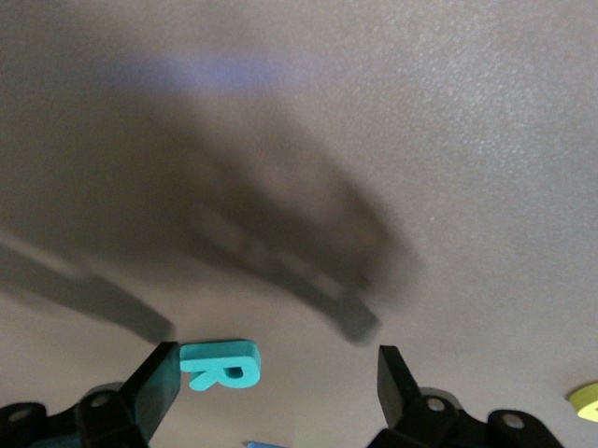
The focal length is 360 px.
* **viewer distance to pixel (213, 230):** 118 millimeters
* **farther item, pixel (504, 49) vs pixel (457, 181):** pixel (457, 181)
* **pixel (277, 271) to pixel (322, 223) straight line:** 26 millimeters
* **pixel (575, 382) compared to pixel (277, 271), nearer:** pixel (277, 271)
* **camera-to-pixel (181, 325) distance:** 148 millimeters
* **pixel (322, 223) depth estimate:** 116 millimeters
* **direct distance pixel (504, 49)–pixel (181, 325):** 142 millimeters
